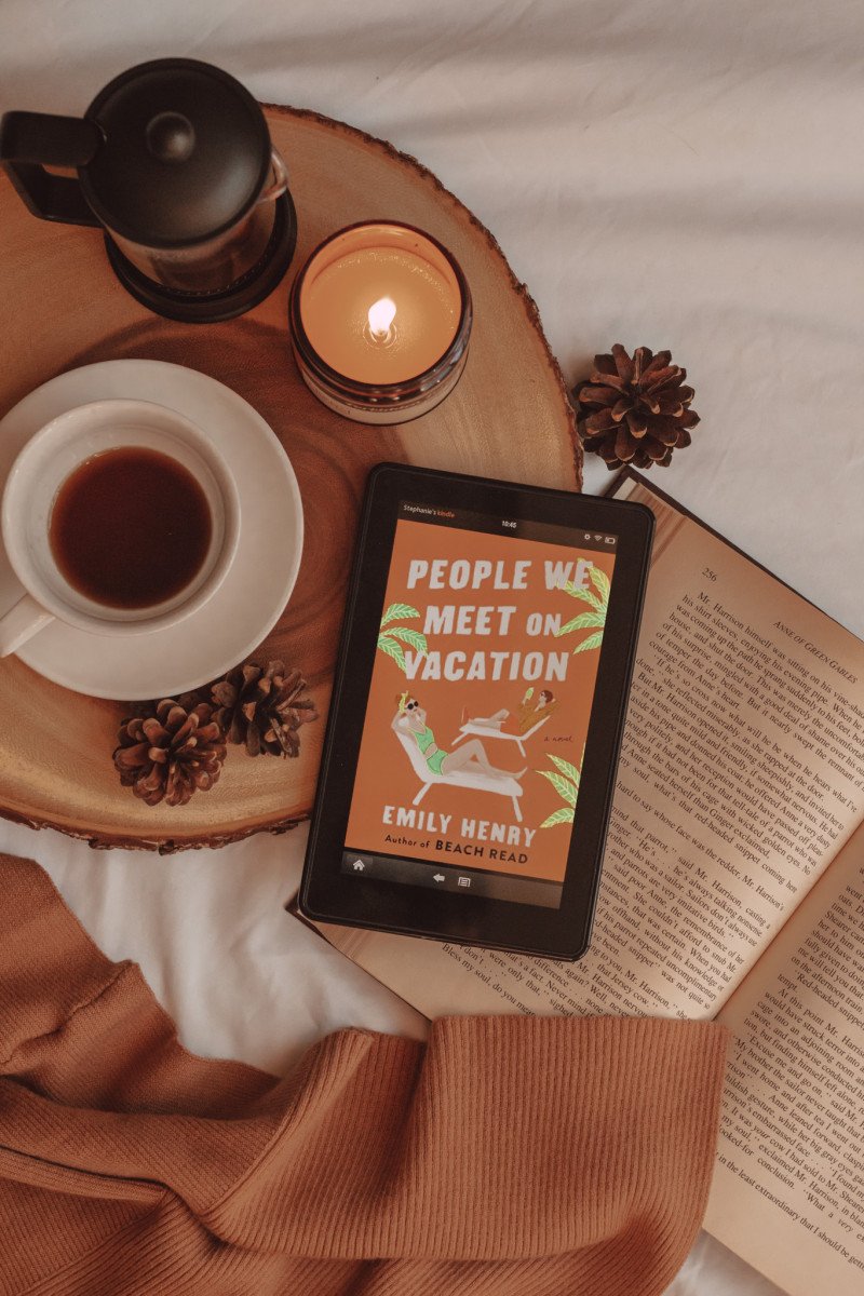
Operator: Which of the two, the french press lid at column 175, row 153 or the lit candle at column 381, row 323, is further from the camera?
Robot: the lit candle
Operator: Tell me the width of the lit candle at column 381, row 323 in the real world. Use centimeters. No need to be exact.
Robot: 7 centimeters
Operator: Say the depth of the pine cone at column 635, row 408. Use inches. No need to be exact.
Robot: 25 inches
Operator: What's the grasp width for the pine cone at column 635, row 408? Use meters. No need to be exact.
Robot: 0.05 meters
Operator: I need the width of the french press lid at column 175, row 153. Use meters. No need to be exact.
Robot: 0.07 meters
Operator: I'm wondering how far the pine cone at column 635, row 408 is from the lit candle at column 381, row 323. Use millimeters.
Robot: 125 millimeters
